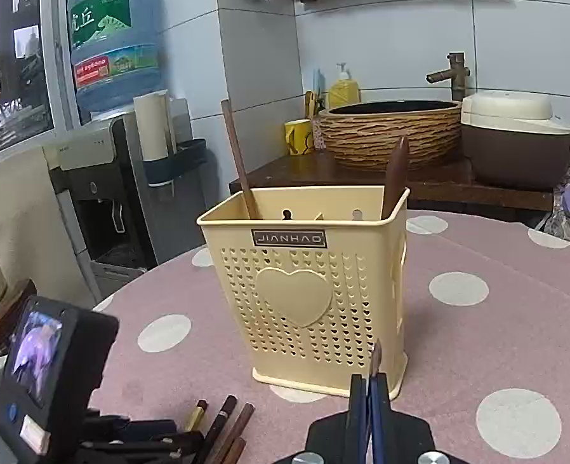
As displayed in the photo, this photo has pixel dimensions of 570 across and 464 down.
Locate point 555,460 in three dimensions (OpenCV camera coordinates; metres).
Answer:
(0.178, 0.152, 0.182)

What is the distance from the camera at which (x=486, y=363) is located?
289 millimetres

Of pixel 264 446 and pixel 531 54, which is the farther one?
pixel 531 54

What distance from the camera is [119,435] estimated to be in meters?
0.241

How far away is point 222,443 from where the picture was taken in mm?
273

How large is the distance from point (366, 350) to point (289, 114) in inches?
43.38

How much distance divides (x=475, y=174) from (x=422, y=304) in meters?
0.480

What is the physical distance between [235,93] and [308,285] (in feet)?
2.949

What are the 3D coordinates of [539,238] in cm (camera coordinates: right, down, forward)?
(36.1, 0.0, 47.3)

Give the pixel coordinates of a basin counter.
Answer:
(393,143)

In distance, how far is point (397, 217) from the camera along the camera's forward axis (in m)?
0.227

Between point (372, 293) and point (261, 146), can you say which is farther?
point (261, 146)

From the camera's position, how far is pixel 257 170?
113.3 cm

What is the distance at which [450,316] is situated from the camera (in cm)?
36.0

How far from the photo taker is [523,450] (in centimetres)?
20.0

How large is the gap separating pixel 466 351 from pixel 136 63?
1026 millimetres

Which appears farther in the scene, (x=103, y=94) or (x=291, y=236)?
(x=103, y=94)

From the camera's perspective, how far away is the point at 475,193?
72.0 centimetres

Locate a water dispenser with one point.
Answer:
(113,175)
